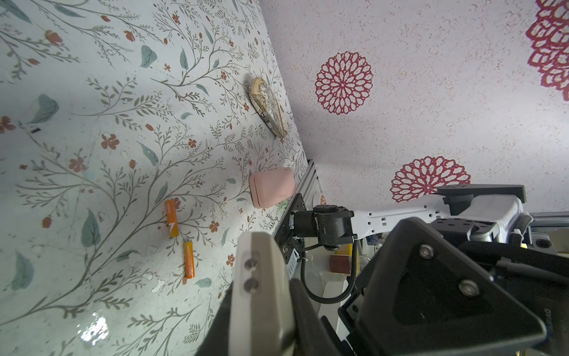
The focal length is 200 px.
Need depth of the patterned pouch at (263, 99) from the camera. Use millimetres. About 444 millimetres from the camera.
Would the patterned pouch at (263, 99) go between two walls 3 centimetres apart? No.
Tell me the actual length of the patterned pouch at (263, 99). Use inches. I'd guess 6.0 inches.
